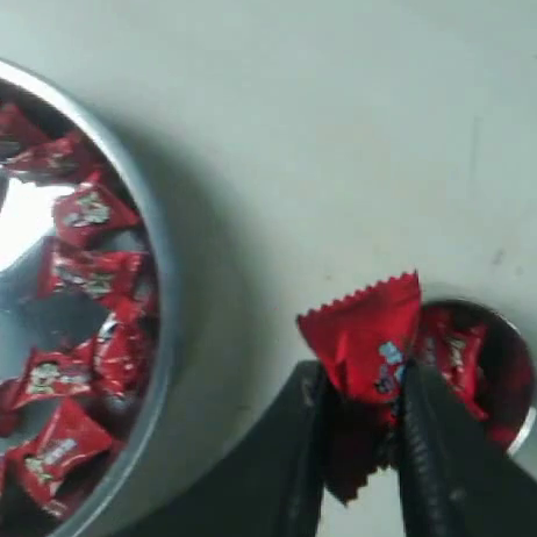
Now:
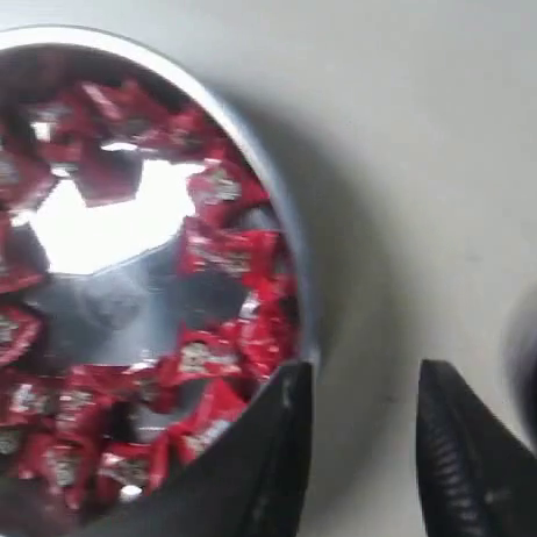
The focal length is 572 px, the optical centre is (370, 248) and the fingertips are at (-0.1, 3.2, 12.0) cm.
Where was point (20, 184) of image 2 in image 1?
out of view
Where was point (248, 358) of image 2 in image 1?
[100, 376]
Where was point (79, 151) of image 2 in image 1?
out of view
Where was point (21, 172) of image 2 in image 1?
out of view
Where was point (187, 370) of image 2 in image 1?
[34, 391]
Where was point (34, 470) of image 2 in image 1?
out of view
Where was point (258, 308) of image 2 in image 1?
[117, 327]
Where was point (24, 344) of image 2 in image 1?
out of view
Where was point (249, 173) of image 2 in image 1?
[122, 197]
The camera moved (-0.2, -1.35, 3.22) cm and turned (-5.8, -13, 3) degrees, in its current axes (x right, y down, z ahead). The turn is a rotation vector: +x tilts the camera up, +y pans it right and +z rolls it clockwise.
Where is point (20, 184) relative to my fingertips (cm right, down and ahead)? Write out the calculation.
Same point in image 1: out of view, so can't triangulate
Depth by eye: about 27.3 cm
Right of the camera: about -16.5 cm
Down from the camera: about -3.1 cm
Offset = (right, down, depth) - fingertips = (-16.5, -3.1, 27.3) - (-0.1, 3.2, 12.0) = (-16.4, -6.3, 15.3) cm
Would closing now pinch that exact spot? no
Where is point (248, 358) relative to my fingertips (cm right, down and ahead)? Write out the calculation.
Same point in image 1: (100, 376)
Lens distortion: small
Without the rotation = (100, 376) rotated by (5.8, 13, -3) degrees = (254, 319)
Parallax in y = 319 - 358 = -39 px
Pixels from centre = 319 - 248 = 71 px
Depth = (focal length * move down - pixels from centre * move ahead) / parallax = (572 * (-1.35) - 71 * 3.22) / (-39) = (-772.2 - 228.62) / (-39) = -1000.82 / (-39) = 25.7 cm
Right of the camera = (x - centre x) * depth / focal length = (248 - 370) * 25.7 / 572 = -5.5 cm
Down from the camera = (y - centre y) * depth / focal length = (358 - 248) * 25.7 / 572 = 4.9 cm
Offset = (right, down, depth) - fingertips = (-5.5, 4.9, 25.7) - (-0.1, 3.2, 12.0) = (-5.4, 1.7, 13.7) cm
Would closing now pinch that exact spot? no
